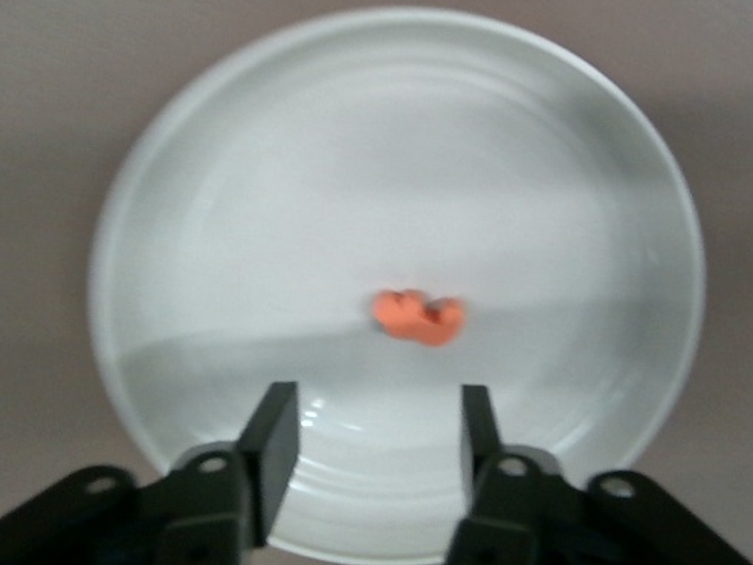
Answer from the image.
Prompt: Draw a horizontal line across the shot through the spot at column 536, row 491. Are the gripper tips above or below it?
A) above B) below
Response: A)

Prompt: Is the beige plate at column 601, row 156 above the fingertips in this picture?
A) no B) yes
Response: B)

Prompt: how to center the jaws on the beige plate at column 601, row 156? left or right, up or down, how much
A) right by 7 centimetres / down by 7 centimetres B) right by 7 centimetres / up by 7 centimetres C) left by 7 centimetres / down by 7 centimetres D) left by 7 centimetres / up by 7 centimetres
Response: B)

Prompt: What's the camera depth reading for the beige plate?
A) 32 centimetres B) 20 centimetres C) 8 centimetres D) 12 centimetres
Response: B)

